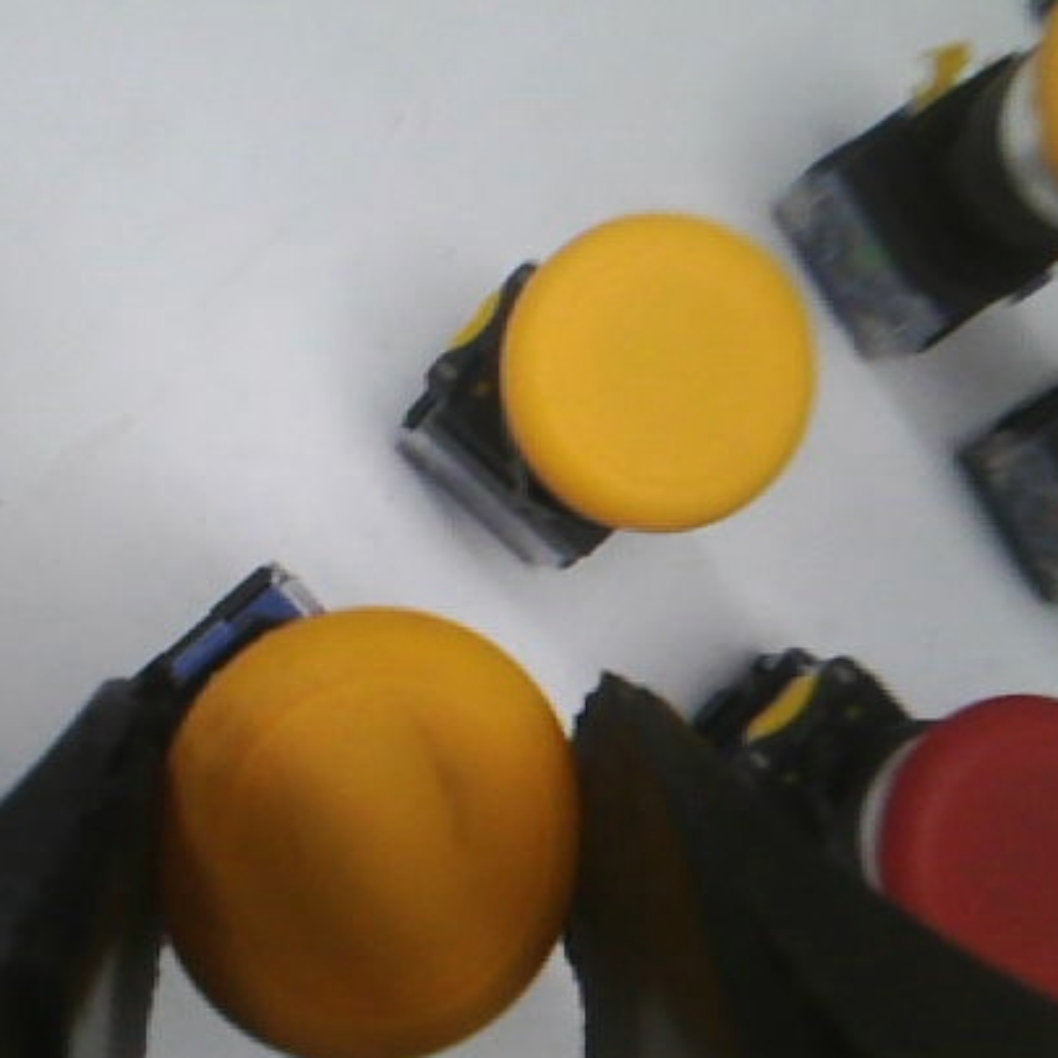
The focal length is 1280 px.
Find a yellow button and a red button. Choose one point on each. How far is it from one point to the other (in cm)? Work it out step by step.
Yellow button: pixel (369, 863), depth ≈ 11.1 cm
Red button: pixel (1027, 839), depth ≈ 15.4 cm
Offset in the image plane ≈ 7.9 cm
Depth offset = 15.4 − 11.1 = 4.3 cm
Straight-line distance = √(offset in the image plane² + depth offset²) = √(7.9² + 4.3²) = 9.0 cm
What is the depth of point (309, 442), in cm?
22.1
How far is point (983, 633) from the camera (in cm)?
23.6
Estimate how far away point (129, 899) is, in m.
0.107
